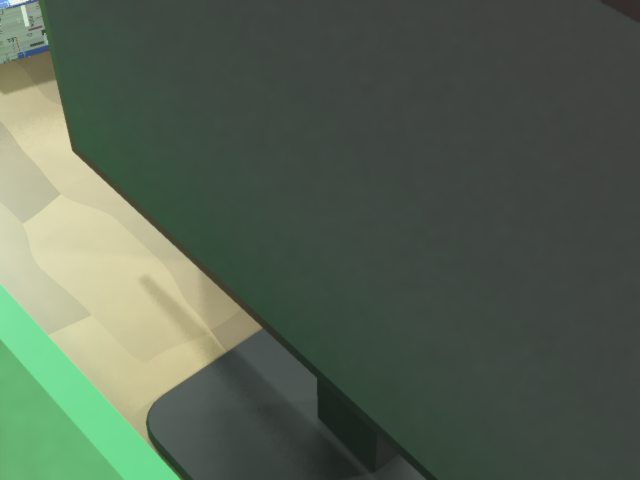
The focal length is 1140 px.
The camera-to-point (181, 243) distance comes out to 75 centimeters.
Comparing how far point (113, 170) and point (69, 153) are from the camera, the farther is point (69, 153).
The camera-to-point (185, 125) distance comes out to 65 centimeters.
